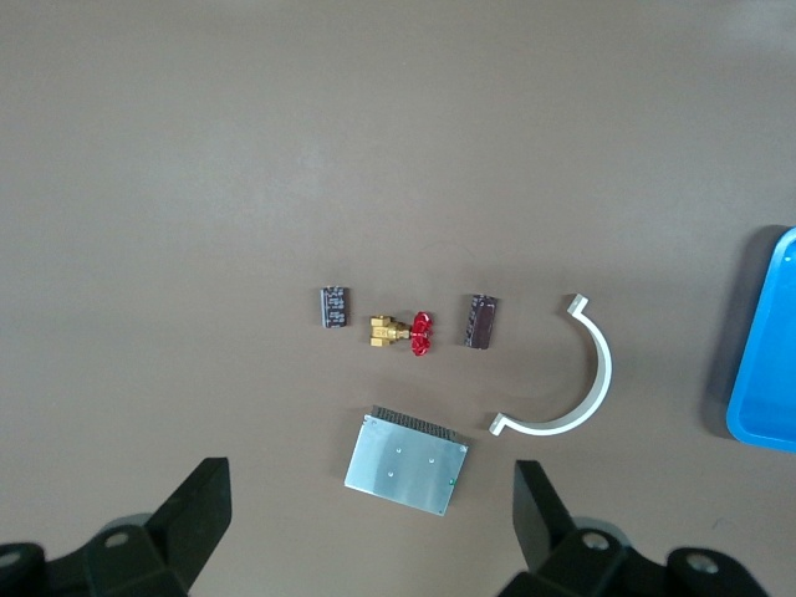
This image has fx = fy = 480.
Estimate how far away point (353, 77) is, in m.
0.56
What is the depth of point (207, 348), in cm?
61.6
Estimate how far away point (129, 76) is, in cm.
57.0
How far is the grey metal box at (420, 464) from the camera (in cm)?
58.0
